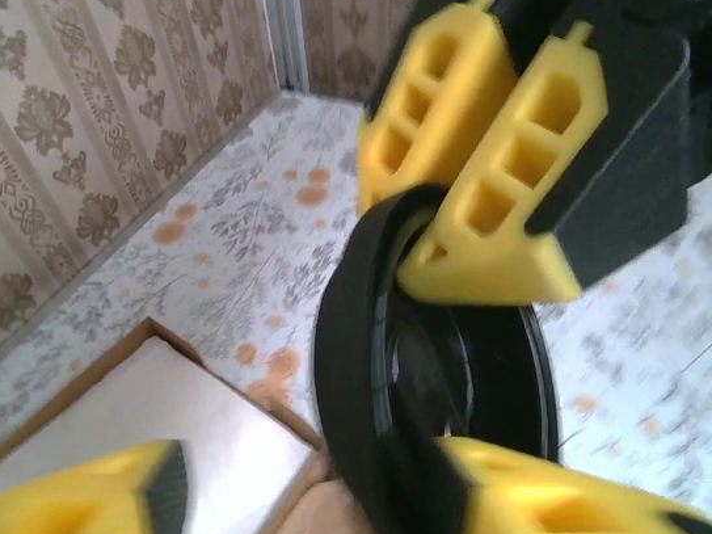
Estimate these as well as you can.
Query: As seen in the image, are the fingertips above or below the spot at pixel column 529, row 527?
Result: The fingertips appear above the spot at pixel column 529, row 527 in the image.
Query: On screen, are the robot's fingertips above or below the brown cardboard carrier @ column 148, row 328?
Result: In the image, the robot's fingertips are below the brown cardboard carrier @ column 148, row 328.
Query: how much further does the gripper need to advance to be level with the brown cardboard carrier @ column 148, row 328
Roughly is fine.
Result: 33 cm ahead.
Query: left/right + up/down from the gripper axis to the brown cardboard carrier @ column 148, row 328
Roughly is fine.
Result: You'd move 14 cm to the left and 17 cm down.
